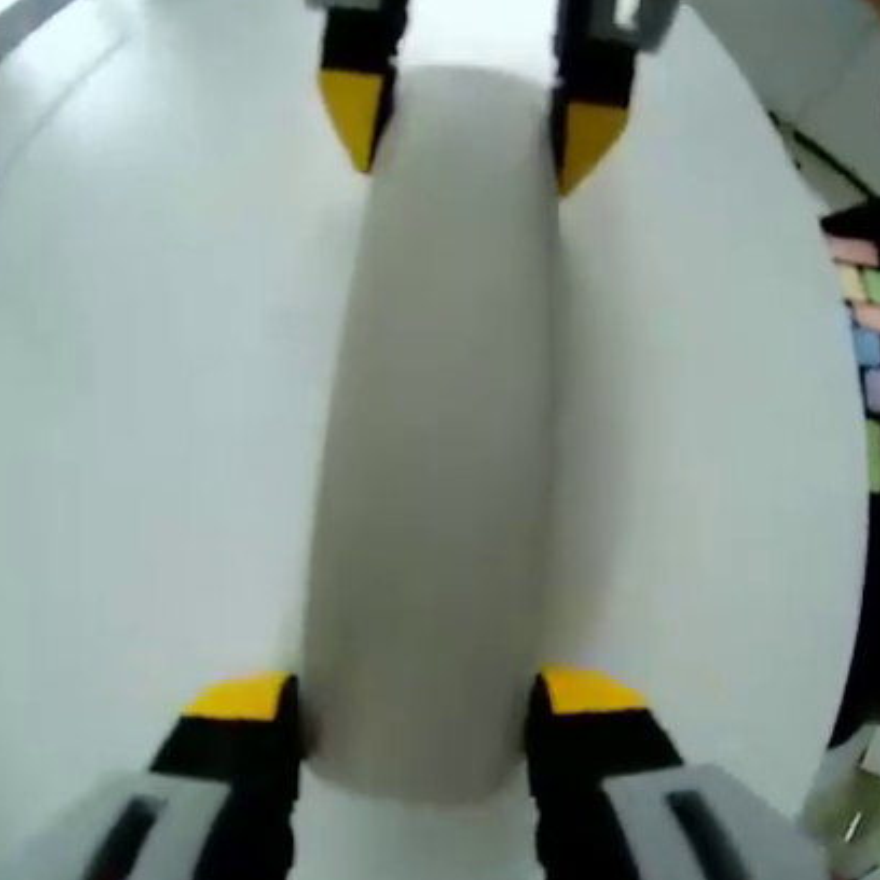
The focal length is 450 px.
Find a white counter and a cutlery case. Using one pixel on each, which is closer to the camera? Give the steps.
White counter: pixel (80, 505), depth ≈ 12.9 cm
Cutlery case: pixel (436, 436), depth ≈ 9.2 cm
Comparison: 9.2 < 12.9
Closer: cutlery case
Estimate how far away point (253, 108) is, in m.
0.16
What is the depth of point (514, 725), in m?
0.09
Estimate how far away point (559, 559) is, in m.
0.13
